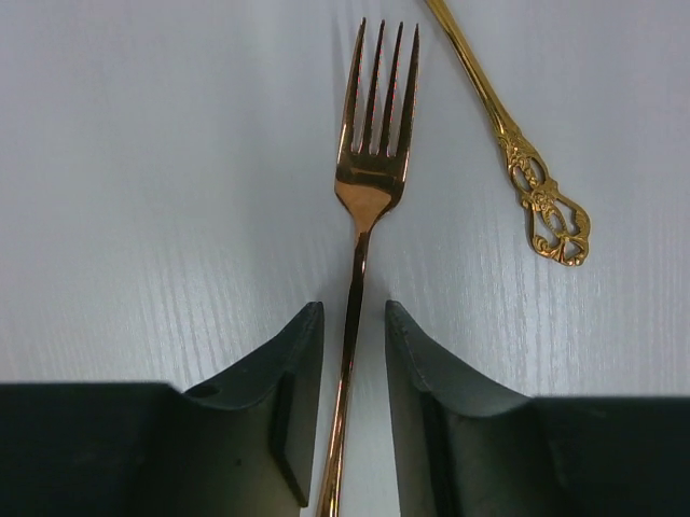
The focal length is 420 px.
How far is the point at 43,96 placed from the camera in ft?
0.46

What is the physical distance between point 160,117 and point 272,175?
0.04m

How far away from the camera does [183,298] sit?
15.0cm

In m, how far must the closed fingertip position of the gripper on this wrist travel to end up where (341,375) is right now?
0.02

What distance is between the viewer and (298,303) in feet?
0.49

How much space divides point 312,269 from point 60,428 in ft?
0.38

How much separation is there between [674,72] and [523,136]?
51 millimetres

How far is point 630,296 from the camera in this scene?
5.70 inches

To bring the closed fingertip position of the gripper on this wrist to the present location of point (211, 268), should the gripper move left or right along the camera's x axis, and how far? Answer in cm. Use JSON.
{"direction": "left", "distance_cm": 5.0}

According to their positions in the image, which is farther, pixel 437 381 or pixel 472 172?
pixel 472 172

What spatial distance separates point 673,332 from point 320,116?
14.3 cm

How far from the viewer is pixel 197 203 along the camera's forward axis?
0.473 feet

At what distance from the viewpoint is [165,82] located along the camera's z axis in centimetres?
13.8

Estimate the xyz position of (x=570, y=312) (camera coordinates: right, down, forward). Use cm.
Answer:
(7.7, 1.9, 14.6)

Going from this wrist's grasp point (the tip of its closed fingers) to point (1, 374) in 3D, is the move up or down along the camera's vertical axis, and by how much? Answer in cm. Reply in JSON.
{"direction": "down", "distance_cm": 2.4}

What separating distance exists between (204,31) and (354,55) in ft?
0.16

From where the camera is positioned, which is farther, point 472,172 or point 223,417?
point 472,172

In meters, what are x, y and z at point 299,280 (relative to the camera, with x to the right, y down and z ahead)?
(-0.018, 0.007, 0.147)

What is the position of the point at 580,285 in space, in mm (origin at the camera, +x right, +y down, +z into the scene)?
(80, 9, 145)

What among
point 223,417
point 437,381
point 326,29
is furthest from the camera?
point 326,29

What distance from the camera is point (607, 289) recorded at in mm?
145

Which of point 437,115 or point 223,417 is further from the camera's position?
point 437,115

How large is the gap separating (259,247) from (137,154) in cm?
5.2

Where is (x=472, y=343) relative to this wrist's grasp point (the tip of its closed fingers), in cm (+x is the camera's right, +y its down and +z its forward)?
(4.3, 1.1, 0.0)

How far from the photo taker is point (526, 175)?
13.9 centimetres

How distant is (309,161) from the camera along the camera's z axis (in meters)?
0.14

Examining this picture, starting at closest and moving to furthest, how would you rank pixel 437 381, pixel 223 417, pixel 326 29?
pixel 223 417 < pixel 437 381 < pixel 326 29
